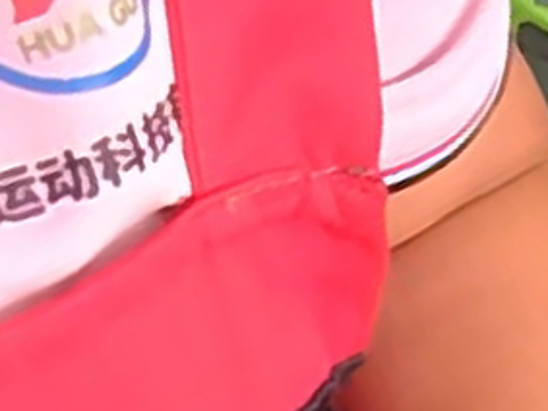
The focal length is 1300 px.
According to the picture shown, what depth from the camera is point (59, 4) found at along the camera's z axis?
18.5 cm

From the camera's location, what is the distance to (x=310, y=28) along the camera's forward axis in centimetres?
21.0

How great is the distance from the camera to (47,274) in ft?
0.627

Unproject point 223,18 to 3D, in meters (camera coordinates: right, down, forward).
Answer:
(-0.008, -0.029, 0.206)

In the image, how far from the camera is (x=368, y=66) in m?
0.214

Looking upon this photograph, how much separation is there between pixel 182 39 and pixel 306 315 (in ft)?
0.196

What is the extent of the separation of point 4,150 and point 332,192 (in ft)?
0.188

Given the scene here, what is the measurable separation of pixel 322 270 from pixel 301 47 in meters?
0.045

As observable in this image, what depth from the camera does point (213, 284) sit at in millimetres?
216

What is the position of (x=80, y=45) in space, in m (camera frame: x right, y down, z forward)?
(-0.027, -0.022, 0.187)

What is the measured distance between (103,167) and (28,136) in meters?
0.011

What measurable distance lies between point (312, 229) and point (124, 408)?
0.154 feet

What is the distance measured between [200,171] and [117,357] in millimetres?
32

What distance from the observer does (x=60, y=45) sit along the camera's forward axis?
186mm

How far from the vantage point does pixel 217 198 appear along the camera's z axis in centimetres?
21.0

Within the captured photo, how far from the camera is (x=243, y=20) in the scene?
20.7 cm

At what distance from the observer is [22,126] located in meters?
0.189

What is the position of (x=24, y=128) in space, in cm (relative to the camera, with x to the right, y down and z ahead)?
(-3.5, -1.1, 19.0)
